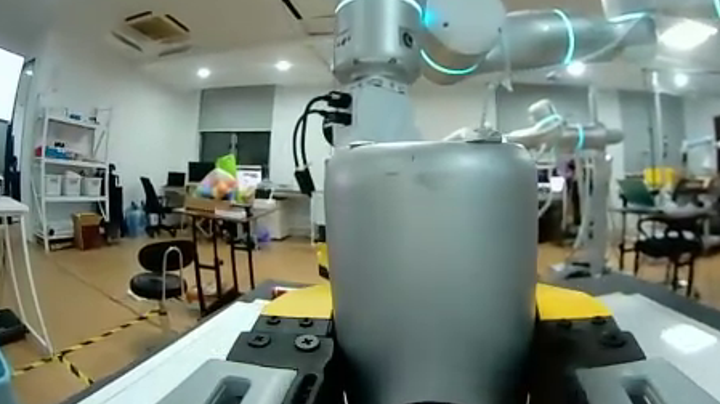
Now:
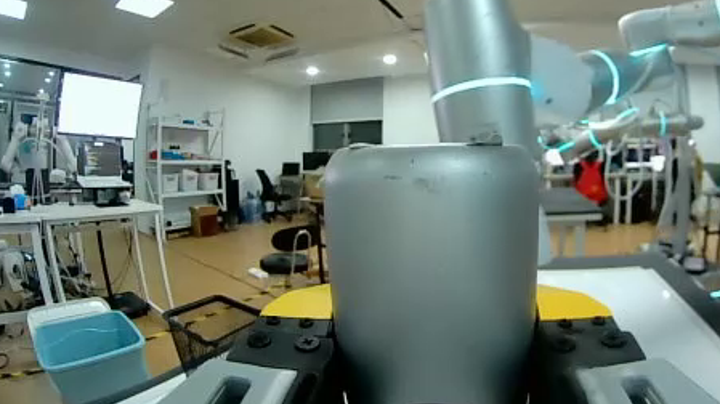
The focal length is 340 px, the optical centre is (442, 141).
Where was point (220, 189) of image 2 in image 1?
[103, 197]
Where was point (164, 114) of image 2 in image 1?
[52, 106]
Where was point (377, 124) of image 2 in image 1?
[266, 135]
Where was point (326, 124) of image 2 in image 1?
[214, 132]
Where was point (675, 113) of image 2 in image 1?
[593, 126]
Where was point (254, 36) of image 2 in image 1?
[149, 25]
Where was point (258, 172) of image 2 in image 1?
[143, 180]
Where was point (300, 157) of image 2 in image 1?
[186, 167]
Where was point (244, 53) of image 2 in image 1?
[137, 45]
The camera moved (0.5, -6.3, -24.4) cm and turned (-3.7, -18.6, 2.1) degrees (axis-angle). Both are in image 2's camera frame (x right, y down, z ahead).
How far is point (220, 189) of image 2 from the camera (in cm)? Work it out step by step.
Match in image 1: (103, 197)
Lens distortion: too large to triangulate
Depth by eye ≈ 408.8 cm
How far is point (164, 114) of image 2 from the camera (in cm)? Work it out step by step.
Match in image 1: (52, 106)
Lens distortion: too large to triangulate
Depth by eye ≈ 347.0 cm
